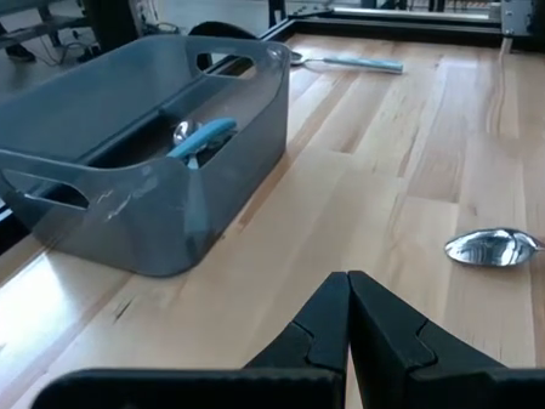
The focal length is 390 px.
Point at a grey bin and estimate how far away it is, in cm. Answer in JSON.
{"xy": [67, 145], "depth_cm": 29.4}
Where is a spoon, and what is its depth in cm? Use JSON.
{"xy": [499, 248], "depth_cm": 23.5}
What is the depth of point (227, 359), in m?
0.192
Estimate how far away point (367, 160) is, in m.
0.328
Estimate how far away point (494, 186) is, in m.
0.295
